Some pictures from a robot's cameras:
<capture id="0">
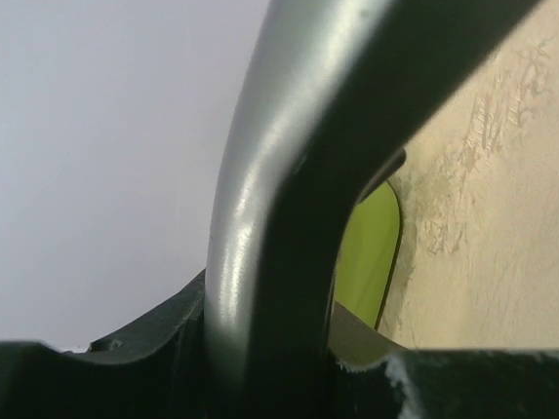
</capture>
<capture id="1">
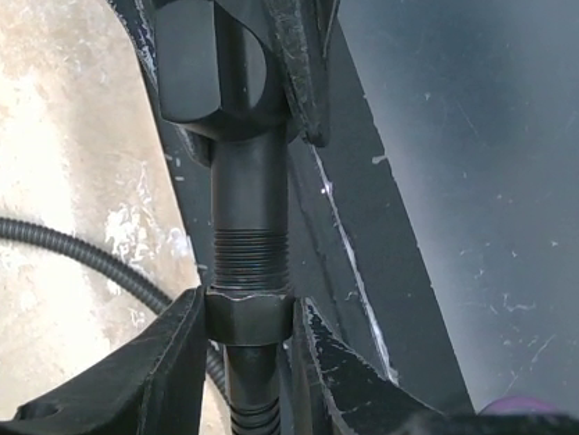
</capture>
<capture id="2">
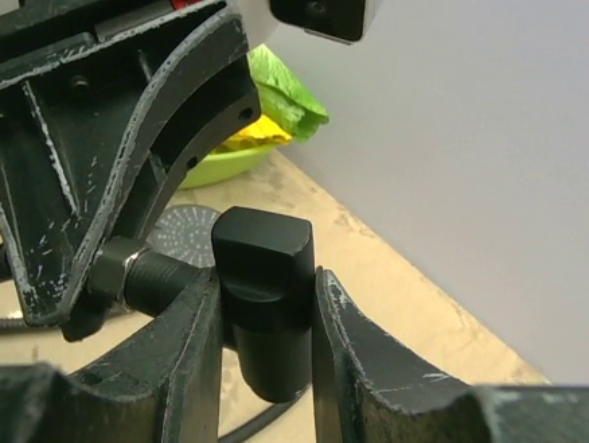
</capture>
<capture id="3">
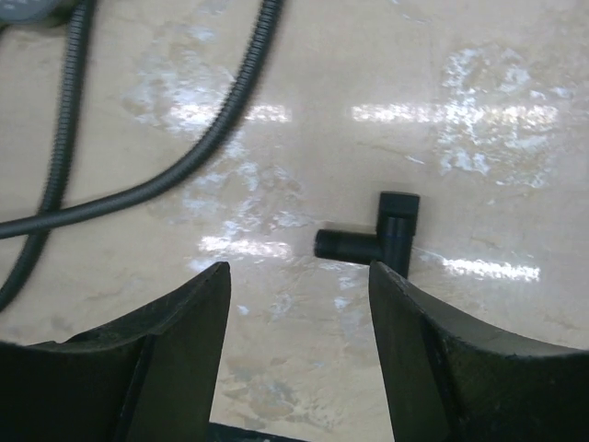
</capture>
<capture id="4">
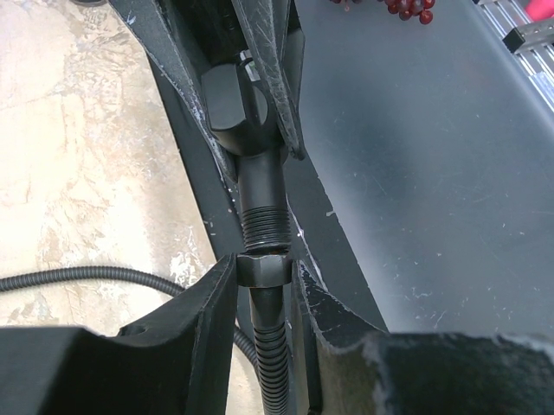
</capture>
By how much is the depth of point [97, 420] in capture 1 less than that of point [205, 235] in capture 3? 21.1 cm.
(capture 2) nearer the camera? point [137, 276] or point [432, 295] Point [137, 276].
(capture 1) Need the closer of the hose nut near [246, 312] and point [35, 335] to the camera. The hose nut near [246, 312].
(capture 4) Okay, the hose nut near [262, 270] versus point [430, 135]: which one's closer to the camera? The hose nut near [262, 270].
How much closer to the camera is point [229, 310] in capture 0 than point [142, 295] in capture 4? 29.0 cm.
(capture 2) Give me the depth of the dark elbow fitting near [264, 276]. 13.0 cm.
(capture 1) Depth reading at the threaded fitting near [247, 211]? 12.9 cm.
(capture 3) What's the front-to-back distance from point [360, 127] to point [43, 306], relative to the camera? 9.3 cm.
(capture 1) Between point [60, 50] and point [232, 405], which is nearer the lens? Point [232, 405].
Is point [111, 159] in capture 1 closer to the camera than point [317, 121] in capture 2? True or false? True.
